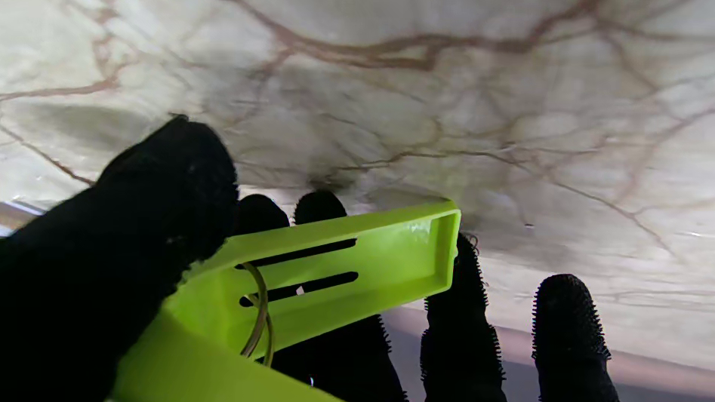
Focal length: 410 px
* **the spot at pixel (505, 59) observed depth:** 0.060 m.
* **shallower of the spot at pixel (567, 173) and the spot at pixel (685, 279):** The spot at pixel (567, 173).
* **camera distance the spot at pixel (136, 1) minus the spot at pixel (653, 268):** -0.055 m.
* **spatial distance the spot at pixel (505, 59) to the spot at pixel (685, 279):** 0.122 m.
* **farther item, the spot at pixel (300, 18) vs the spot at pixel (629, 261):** The spot at pixel (629, 261).
